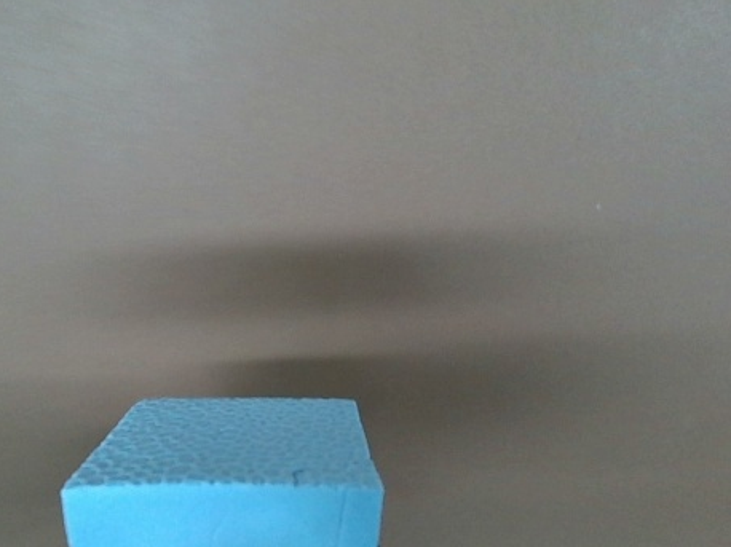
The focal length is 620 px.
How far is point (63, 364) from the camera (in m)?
0.262
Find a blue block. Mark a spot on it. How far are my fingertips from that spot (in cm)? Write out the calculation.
Where the fingertips would meet: pixel (237, 545), depth ≈ 16.4 cm
Blue block: pixel (224, 515), depth ≈ 12.0 cm
Ahead = object depth - fingertip depth = 12.0 - 16.4 = -4.4 cm
Right of the fingertips ≈ 0.0 cm
Down from the fingertips ≈ -2.3 cm
Distance = √(ahead² + right² + down²) = √((-4.4)² + 0.0² + (-2.3)²) = 5.0 cm
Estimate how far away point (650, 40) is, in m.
0.246
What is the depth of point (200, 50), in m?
0.231
